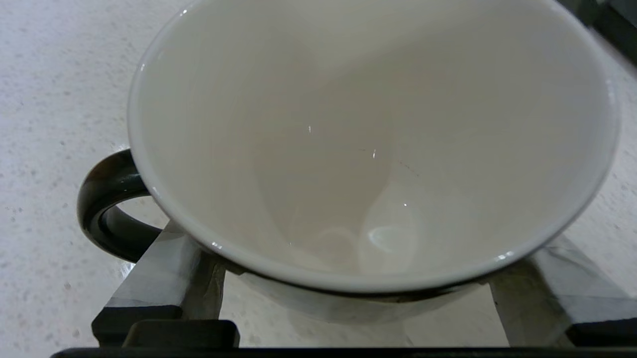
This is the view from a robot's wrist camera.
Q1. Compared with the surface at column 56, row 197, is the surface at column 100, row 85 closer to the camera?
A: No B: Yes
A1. A

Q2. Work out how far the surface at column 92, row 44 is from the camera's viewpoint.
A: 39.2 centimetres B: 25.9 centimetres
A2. B

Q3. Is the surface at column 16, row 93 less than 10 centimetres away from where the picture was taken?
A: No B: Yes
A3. A

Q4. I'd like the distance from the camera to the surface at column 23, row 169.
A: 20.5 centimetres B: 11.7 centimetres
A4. A

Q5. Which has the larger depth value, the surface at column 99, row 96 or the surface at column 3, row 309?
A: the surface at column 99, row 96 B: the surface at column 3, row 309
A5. A

